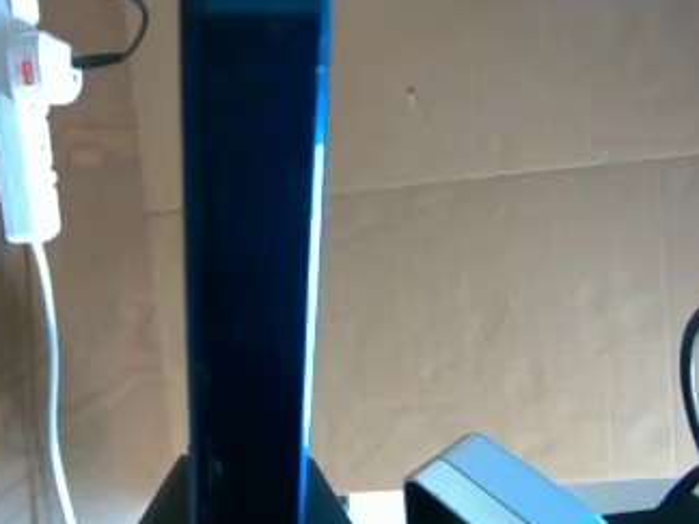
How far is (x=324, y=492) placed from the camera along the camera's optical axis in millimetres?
82

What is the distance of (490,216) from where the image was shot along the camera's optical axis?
36.36 inches

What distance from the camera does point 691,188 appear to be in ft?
2.98

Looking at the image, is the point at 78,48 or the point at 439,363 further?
the point at 439,363

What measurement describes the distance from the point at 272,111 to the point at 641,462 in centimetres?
103.0

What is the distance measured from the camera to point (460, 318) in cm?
94.7

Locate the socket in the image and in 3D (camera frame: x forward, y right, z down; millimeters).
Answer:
(14, 98), at (472, -241, -118)

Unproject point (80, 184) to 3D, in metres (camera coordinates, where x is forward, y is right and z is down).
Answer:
(0.672, -0.270, -0.078)

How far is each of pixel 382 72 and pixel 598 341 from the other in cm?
43.9

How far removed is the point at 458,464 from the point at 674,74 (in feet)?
2.80

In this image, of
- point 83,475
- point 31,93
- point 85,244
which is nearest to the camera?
point 31,93

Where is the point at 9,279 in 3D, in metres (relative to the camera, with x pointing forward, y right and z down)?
(0.497, -0.255, 0.013)

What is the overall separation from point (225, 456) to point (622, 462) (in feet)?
3.31

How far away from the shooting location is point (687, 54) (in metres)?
0.89

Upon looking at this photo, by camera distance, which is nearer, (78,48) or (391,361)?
(78,48)

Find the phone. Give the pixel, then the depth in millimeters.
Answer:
[251,182], 51 millimeters

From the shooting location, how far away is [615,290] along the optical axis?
932 millimetres

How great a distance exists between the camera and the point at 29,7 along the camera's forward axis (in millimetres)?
496

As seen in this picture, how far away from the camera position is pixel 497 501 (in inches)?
6.18
